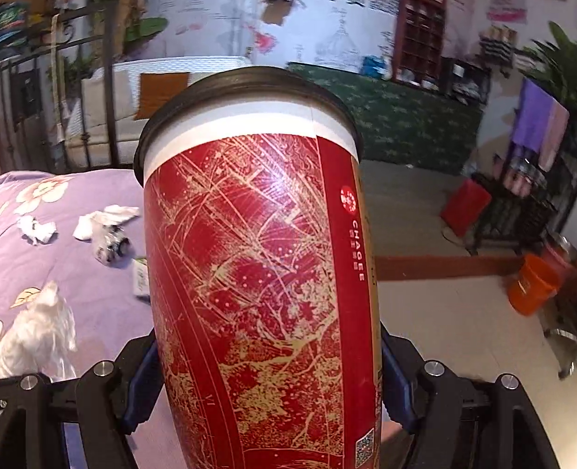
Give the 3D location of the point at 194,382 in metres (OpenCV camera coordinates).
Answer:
(-0.025, 0.039, 0.066)

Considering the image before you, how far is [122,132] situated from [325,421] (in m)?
1.78

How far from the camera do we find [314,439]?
2.38 inches

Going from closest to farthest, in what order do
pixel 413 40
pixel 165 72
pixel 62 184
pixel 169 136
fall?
pixel 169 136
pixel 62 184
pixel 165 72
pixel 413 40

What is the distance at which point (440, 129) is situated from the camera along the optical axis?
2286 millimetres

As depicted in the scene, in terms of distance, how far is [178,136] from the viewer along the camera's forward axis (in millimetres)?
81

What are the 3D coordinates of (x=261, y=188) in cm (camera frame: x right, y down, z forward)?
(-0.7, -1.2, 7.4)

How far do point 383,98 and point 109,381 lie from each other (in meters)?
2.54

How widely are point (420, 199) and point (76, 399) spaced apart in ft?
6.88

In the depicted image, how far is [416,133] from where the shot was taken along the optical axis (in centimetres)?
229.8

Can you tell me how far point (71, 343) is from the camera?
0.457 ft

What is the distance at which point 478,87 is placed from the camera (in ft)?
7.04

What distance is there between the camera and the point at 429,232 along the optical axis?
1.52m

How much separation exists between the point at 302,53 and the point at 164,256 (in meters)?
2.75

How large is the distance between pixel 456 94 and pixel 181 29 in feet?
8.66

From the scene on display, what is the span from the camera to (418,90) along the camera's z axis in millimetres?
2110

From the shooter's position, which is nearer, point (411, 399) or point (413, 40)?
point (411, 399)

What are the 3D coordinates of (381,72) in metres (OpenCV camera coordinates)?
(0.869, -1.474, 2.209)

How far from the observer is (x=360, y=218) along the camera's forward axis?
0.09 meters

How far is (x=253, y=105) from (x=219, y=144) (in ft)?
0.05

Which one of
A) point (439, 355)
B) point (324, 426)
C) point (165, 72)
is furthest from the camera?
point (165, 72)

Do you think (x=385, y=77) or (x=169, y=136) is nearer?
(x=169, y=136)

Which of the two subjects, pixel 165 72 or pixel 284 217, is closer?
pixel 284 217
